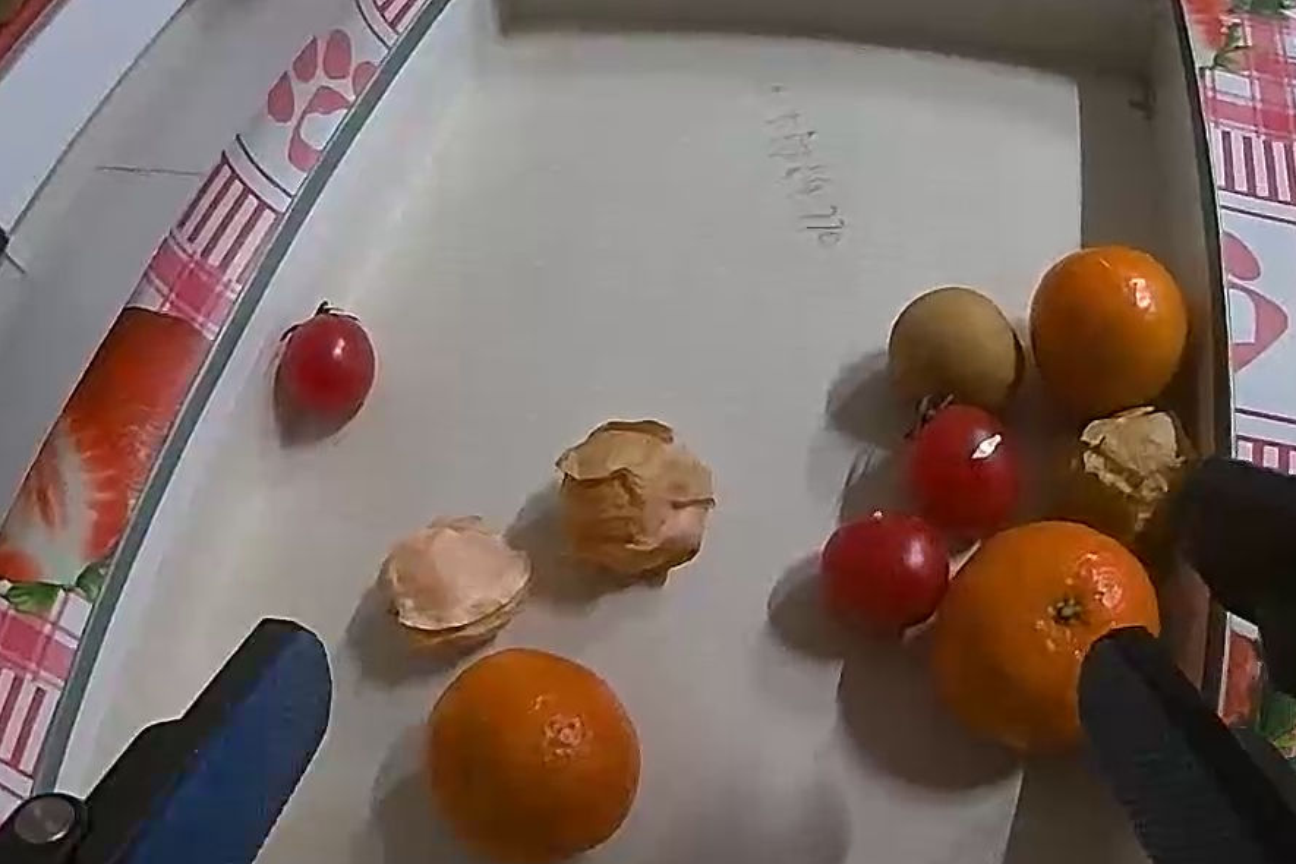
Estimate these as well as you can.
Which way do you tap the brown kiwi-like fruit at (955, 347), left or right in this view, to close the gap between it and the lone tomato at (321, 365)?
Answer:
left
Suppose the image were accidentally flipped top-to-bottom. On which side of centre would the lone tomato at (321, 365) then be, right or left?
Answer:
left
